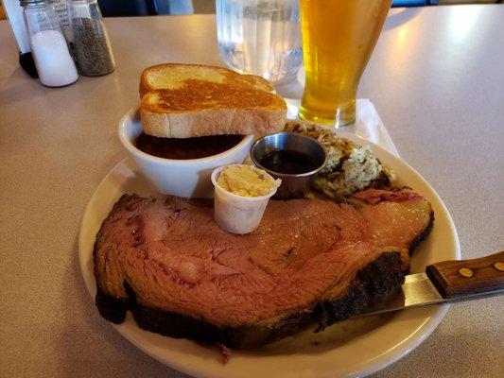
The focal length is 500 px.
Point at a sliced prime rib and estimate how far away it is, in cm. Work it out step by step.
Pixel: (252, 265)
Edge pixels: (96, 279), (428, 231)
Size in the image = √((428 − 96)² + (279 − 231)²) = 335 px
Real size ≈ 21.6 cm
Distance from the camera = focal length × real size ÷ size in the image = 500 × 21.6 ÷ 335 = 32.2 cm
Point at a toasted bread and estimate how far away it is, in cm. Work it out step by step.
Pixel: (206, 102)
Edge pixels: (142, 96), (286, 110)
Size in the image = √((286 − 142)² + (110 − 96)²) = 145 px
Real size ≈ 11.3 cm
Distance from the camera = focal length × real size ÷ size in the image = 500 × 11.3 ÷ 145 = 39.0 cm
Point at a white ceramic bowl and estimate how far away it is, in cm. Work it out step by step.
Pixel: (178, 169)
Edge pixels: (119, 139), (240, 163)
Size in the image = √((240 − 119)² + (163 − 139)²) = 123 px
Real size ≈ 9.1 cm
Distance from the camera = focal length × real size ÷ size in the image = 500 × 9.1 ÷ 123 = 37.0 cm
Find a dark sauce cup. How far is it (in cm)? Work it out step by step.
Pixel: (290, 146)
Edge pixels: (262, 137), (312, 180)
Size in the image = √((312 − 262)² + (180 − 137)²) = 66 px
Real size ≈ 5.4 cm
Distance from the camera = focal length × real size ÷ size in the image = 500 × 5.4 ÷ 66 = 40.9 cm
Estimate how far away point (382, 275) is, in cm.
31.4
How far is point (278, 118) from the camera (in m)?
0.395
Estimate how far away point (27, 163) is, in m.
0.464
